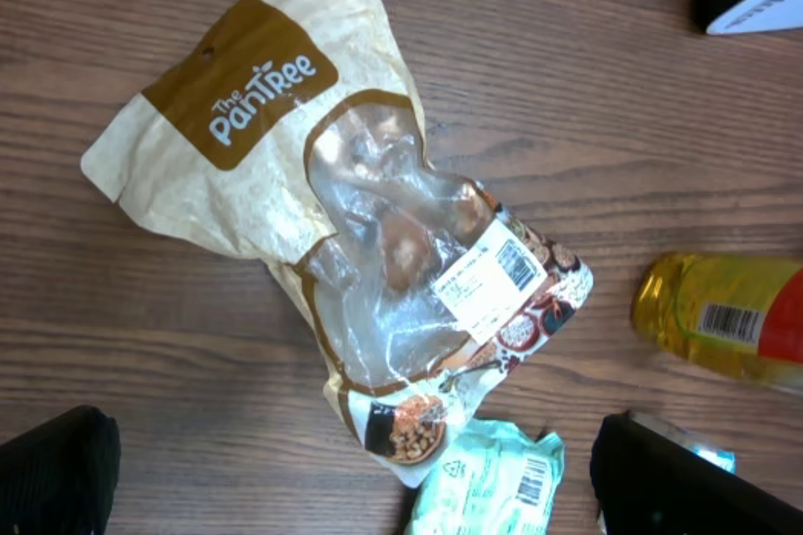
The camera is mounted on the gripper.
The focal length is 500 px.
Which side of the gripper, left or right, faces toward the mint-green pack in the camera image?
Right.
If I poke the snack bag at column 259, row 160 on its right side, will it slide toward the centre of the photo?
No.
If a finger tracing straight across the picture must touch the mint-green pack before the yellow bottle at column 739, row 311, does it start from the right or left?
Left.
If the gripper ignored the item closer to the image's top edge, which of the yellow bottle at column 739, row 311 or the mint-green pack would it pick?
The mint-green pack.
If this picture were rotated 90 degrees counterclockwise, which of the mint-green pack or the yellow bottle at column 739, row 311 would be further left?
The yellow bottle.
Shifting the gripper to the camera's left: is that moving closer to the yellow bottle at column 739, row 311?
No.
